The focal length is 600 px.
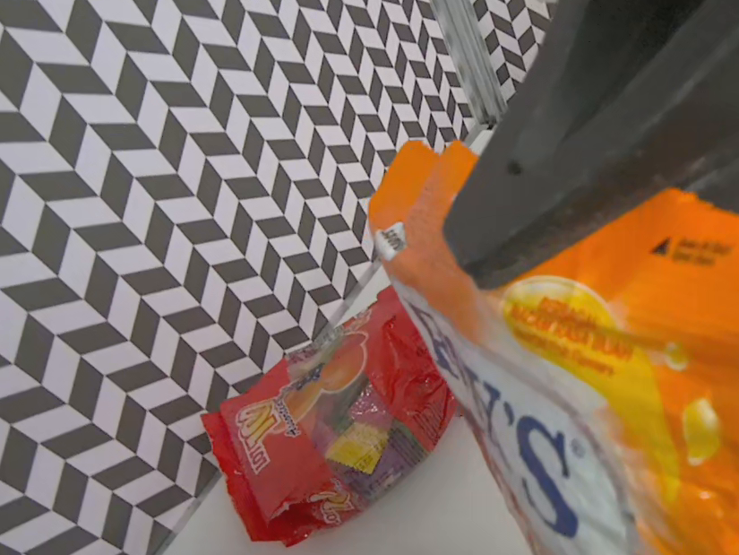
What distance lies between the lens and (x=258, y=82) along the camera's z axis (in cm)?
53.6

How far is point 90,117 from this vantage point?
45.7cm

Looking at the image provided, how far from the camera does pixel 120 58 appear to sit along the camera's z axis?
1.526 feet

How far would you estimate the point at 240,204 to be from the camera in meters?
0.535

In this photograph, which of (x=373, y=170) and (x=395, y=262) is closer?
(x=395, y=262)

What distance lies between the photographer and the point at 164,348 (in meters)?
0.504

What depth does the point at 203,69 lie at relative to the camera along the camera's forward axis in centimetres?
50.3

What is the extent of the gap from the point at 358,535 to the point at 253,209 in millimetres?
254

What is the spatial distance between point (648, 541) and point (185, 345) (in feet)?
1.534

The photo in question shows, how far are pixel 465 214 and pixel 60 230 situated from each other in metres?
0.408

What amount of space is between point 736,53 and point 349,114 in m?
0.560

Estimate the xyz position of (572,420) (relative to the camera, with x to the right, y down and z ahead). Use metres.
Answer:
(0.028, 0.019, 0.080)

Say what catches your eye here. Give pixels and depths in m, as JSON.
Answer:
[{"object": "orange bag", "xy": [641, 433], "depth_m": 0.069}]

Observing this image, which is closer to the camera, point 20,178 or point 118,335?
point 20,178

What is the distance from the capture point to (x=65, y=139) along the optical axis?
1.471 feet

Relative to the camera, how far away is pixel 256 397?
1.563ft

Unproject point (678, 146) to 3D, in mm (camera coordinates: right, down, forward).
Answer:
(39, -16, 70)

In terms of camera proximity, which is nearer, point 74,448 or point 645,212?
point 645,212
